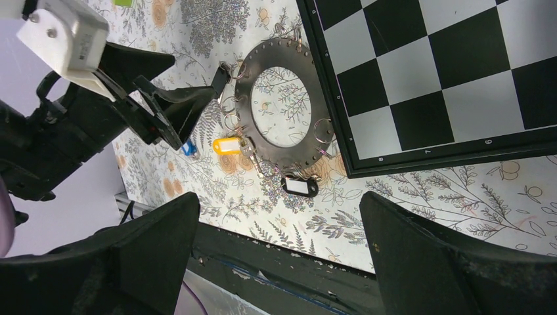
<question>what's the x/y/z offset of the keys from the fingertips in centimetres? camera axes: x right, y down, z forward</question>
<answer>[2.1, 1.1, 16.4]</answer>
